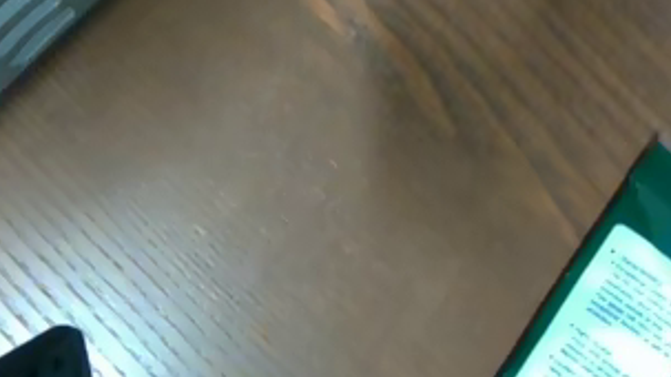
How far from the camera would you say the spot at (572,187) is?
Answer:
304 mm.
What's the length of the vector from the spot at (16,136) to the green packet seen at (641,327)?
Answer:
261 mm.
How much distance separates the camera from the green packet seen at (641,327)?
Answer:
293 mm.
The spot at (488,316) is how far from the camera?
Answer:
300 mm.
What's the distance from my viewpoint to the spot at (235,134)?
Answer:
293 mm.
